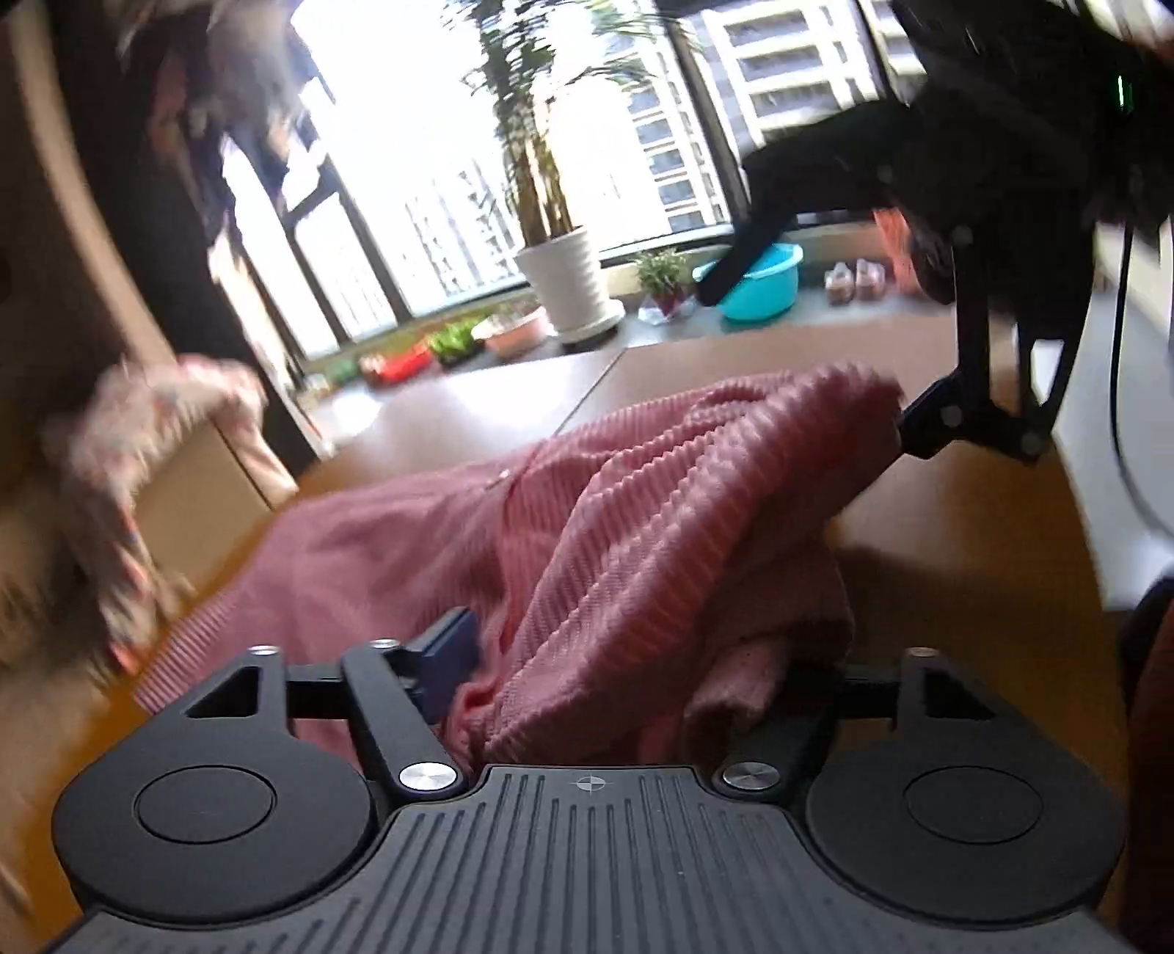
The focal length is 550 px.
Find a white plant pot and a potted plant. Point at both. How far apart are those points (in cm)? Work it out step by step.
White plant pot: at (564, 273), depth ~ 185.9 cm
Potted plant: at (662, 273), depth ~ 185.5 cm
Difference in the image plane ~ 35.0 cm
Depth difference = 185.9 - 185.5 = 0.4 cm
Total distance = sqrt(difference in the image plane**2 + depth difference**2) = sqrt(35.0**2 + 0.4**2) = 35.0 cm
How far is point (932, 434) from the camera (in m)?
0.146
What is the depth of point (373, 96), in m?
1.890
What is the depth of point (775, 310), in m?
1.617
